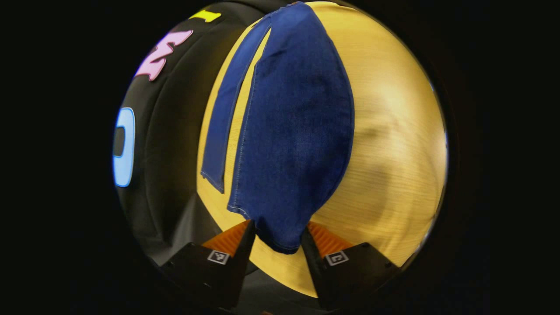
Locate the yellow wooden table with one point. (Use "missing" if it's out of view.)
[394, 153]

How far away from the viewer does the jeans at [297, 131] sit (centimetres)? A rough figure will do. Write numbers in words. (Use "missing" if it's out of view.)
Fifteen centimetres

